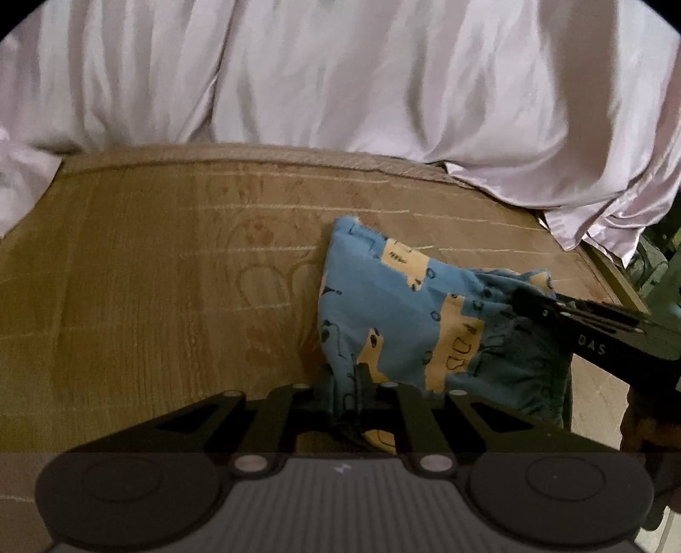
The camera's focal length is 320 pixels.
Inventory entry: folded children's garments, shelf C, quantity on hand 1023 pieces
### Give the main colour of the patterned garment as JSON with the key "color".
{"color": "blue"}

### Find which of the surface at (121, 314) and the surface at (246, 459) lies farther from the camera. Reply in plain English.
The surface at (121, 314) is deeper.

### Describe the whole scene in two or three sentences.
A blue garment printed with yellow animal-like shapes lies on a brown surface, with black gripper jaws in front of it. Shiny pale pink fabric hangs in folds along the back. At the right, another black device marked DAS reaches toward the garment, with part of a hand near it.

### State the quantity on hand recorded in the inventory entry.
1023 pieces

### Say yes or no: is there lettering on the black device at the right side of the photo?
Yes, there is lettering.

